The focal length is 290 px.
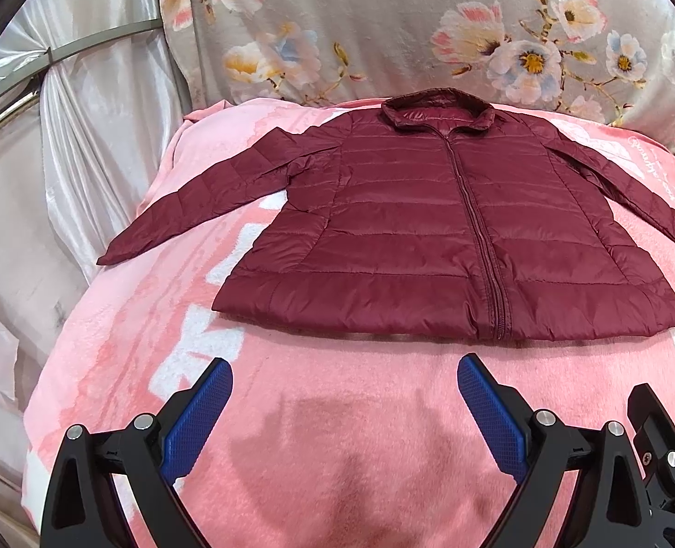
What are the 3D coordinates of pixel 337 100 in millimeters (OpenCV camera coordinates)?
(-5, -471, 671)

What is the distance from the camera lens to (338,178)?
40.9cm

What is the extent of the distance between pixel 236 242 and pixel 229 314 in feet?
0.439

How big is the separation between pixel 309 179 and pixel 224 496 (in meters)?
0.413

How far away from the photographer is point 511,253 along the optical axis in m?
0.234

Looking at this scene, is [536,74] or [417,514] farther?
[536,74]

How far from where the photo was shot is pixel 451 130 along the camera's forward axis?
1.525ft

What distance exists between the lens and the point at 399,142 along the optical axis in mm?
467

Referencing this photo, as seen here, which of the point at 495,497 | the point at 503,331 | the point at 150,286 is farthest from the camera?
the point at 150,286

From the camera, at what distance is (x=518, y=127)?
16.59 inches

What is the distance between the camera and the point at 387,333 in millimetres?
212

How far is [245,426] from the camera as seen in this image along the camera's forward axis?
195 mm

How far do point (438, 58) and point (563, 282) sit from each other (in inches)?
23.10

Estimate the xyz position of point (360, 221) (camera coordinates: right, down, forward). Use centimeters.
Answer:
(2.6, -6.0, 31.7)

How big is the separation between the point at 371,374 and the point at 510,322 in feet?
0.376

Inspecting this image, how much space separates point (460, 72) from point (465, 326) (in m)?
0.645

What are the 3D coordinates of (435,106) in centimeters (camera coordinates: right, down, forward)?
(21.2, -37.1, 52.3)

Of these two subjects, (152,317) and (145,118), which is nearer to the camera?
(152,317)

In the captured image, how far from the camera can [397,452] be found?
16.6 centimetres

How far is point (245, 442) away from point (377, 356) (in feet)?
0.418

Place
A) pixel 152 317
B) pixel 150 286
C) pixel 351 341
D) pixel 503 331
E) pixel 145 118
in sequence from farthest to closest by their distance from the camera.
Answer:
pixel 145 118, pixel 150 286, pixel 152 317, pixel 351 341, pixel 503 331

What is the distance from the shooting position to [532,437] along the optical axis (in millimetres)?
57

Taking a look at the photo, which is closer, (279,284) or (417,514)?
(417,514)
